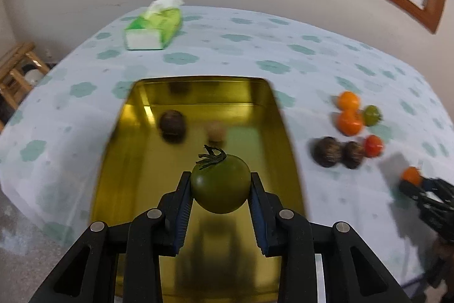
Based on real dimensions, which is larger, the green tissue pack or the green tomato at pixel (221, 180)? The green tissue pack
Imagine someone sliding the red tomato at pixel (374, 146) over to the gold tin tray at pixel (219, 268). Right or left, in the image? Left
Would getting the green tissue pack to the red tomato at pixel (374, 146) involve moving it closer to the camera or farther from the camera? Closer
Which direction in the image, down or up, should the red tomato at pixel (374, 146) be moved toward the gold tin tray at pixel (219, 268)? Down
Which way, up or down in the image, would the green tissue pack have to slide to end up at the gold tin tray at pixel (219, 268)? Down
